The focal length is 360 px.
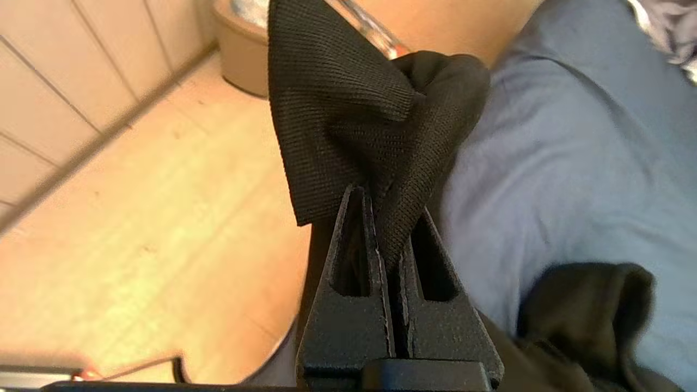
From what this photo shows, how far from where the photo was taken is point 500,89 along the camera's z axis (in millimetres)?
596

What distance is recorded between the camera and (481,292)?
1.479 feet

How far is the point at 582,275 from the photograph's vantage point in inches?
17.85

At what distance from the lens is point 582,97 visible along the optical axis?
24.08 inches
